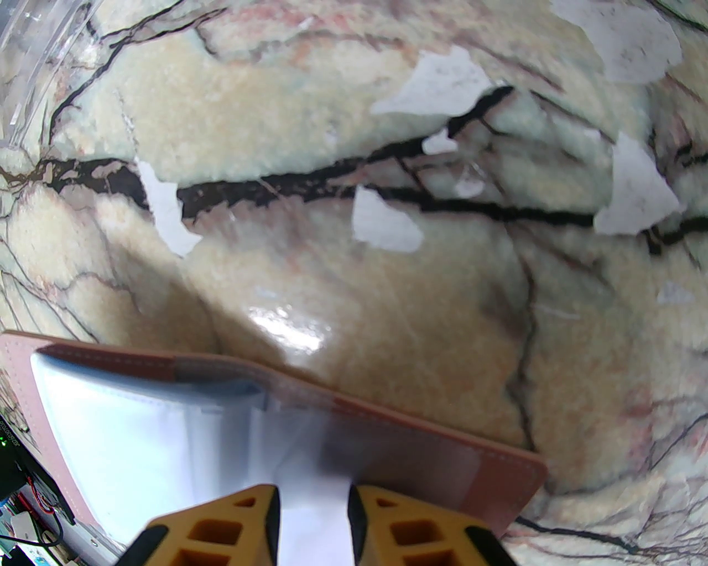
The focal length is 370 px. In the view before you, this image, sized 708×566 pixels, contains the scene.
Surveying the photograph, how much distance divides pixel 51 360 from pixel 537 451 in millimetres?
125

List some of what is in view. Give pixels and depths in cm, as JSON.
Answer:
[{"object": "dusty-pink cover", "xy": [470, 459], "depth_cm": 7.6}]

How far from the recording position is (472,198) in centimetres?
6.5

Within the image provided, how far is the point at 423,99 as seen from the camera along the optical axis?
0.062 metres

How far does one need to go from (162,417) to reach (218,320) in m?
0.029

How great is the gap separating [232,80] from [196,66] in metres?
0.013

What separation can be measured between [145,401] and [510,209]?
0.089 m

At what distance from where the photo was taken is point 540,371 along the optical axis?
0.221 ft

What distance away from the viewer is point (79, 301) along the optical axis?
0.120 metres

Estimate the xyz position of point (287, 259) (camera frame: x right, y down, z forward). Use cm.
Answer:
(-0.7, -0.6, 8.2)

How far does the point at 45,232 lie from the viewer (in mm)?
120

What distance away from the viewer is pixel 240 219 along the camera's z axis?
8.4 centimetres

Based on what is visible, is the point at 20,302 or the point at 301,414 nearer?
the point at 301,414

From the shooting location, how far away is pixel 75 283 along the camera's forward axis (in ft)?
0.387

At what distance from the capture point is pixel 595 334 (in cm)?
6.1

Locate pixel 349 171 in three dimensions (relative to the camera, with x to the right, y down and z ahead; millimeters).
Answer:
(6, -23, 72)

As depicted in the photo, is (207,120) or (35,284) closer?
(207,120)

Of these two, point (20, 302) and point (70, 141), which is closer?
point (70, 141)
